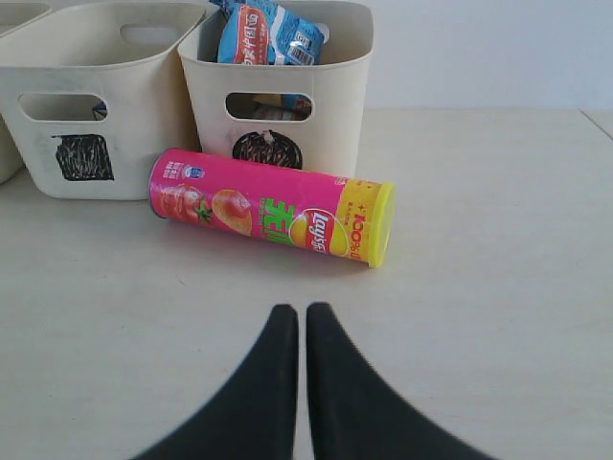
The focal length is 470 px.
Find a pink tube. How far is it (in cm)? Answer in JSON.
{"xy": [269, 205], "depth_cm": 38.5}
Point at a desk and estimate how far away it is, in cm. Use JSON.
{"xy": [498, 288], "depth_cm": 37.8}
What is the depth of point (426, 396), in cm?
30.1
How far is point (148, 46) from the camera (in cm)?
61.6
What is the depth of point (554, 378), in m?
0.311
